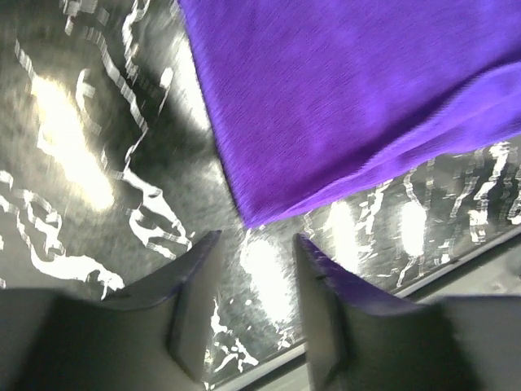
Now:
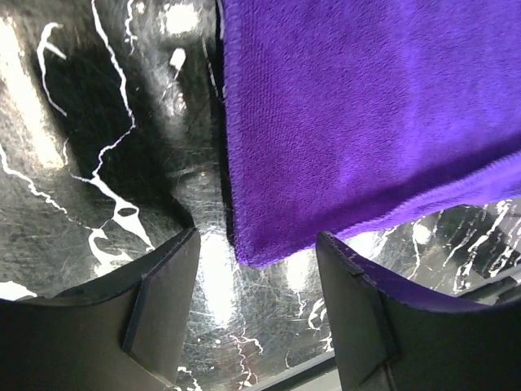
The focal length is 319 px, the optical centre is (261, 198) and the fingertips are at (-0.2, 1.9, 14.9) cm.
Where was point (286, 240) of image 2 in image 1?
[279, 202]
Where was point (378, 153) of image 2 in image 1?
[344, 118]
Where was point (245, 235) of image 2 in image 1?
[243, 202]
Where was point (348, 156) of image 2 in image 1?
[317, 125]
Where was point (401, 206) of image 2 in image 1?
[372, 159]
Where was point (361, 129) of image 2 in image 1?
[321, 102]
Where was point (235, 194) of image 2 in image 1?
[229, 169]
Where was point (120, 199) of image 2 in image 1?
[147, 185]
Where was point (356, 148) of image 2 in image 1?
[323, 118]
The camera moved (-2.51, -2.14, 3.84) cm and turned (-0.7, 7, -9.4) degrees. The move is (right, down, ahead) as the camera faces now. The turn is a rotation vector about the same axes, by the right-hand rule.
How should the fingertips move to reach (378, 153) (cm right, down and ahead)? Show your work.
Same point in image 1: (344, 118)
Lens distortion: small
Without the rotation = (344, 118) rotated by (0.7, -7, 9.4) degrees = (316, 127)
Shift in x = 316 - 378 = -62 px
Pixels from centre = 316 - 261 = 55 px
Depth = (focal length × move right - pixels from centre × move ahead) / shift = (319 × (-2.51) - 55 × 3.84) / (-62) = (-800.69 - 211.2) / (-62) = -1011.89 / (-62) = 16.3 cm
Right of the camera = (x - centre x) × depth / focal length = (378 - 261) × 16.3 / 319 = 6.0 cm
Down from the camera = (y - centre y) × depth / focal length = (153 - 198) × 16.3 / 319 = -2.3 cm
Offset = (right, down, depth) - fingertips = (6.0, -2.3, 16.3) - (-0.2, 1.9, 14.9) = (6.2, -4.2, 1.4) cm
Between the fingers? no
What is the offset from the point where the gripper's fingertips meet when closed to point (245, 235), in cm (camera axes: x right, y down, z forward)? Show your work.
Same point in image 1: (243, 202)
Lens distortion: small
Without the rotation = (243, 202) rotated by (0.7, -7, 9.4) degrees = (204, 192)
Shift in y = 192 - 235 = -43 px
Pixels from centre = 192 - 198 = -6 px
Depth = (focal length × move down - pixels from centre × move ahead) / shift = (319 × (-2.14) - (-6) × 3.84) / (-43) = (-682.66 - (-23.04)) / (-43) = -659.62 / (-43) = 15.3 cm
Right of the camera = (x - centre x) × depth / focal length = (245 - 261) × 15.3 / 319 = -0.8 cm
Down from the camera = (y - centre y) × depth / focal length = (235 - 198) × 15.3 / 319 = 1.8 cm
Offset = (right, down, depth) - fingertips = (-0.8, 1.8, 15.3) - (-0.2, 1.9, 14.9) = (-0.6, -0.1, 0.4) cm
Between the fingers? yes
